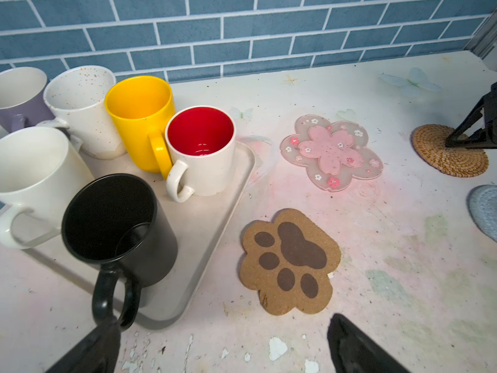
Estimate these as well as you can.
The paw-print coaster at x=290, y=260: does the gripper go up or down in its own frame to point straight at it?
Down.
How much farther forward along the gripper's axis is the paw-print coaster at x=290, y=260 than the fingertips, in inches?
5.4 inches.
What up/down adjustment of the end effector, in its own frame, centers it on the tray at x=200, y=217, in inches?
Down by 2.6 inches.
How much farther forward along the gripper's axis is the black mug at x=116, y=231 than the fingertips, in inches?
5.8 inches.
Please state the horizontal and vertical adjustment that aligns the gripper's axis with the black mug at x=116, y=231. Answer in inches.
Left by 5.1 inches; down by 2.4 inches.
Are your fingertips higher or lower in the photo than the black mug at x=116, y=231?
Lower.
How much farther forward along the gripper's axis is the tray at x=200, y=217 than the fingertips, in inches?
7.1 inches.
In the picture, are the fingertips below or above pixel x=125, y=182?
Below.
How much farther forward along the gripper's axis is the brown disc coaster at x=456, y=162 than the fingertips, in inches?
10.0 inches.
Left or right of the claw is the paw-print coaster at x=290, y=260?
Right.
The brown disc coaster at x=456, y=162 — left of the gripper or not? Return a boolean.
False
